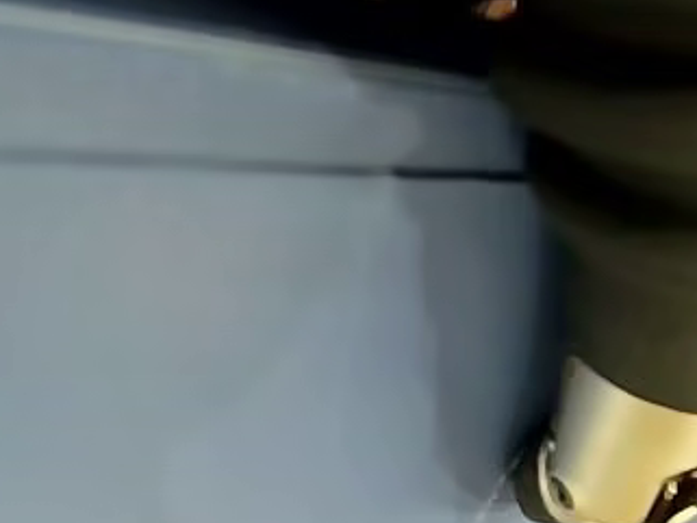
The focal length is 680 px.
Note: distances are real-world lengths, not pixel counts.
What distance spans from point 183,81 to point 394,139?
20 millimetres

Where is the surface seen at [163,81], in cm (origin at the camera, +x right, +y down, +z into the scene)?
(-1.3, -1.3, 5.2)

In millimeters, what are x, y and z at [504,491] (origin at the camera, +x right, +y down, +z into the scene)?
(24, 35, 99)

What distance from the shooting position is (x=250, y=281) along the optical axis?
6.3 centimetres

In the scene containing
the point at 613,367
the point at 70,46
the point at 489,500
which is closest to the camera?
the point at 70,46

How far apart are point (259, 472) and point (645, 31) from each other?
0.055m

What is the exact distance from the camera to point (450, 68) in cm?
6.5

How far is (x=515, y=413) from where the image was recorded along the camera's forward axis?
9.1 centimetres

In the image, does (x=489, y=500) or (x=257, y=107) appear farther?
(x=489, y=500)

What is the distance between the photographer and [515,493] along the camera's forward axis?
9.9 centimetres

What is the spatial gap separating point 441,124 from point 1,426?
0.047m

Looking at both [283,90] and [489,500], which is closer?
[283,90]

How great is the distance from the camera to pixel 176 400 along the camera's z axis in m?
0.063

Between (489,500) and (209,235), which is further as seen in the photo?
(489,500)

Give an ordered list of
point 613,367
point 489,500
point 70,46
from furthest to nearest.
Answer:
point 489,500 > point 613,367 > point 70,46

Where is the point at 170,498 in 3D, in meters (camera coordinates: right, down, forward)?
(-0.018, 0.024, 0.067)

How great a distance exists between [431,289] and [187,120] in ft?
0.106

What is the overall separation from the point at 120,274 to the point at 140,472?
0.021 meters

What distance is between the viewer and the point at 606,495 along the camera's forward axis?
0.082 metres

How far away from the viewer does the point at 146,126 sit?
0.053 meters

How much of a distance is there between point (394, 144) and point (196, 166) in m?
0.019

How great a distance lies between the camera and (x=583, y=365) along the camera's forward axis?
0.259 ft

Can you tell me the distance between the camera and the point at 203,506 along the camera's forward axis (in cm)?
7.0
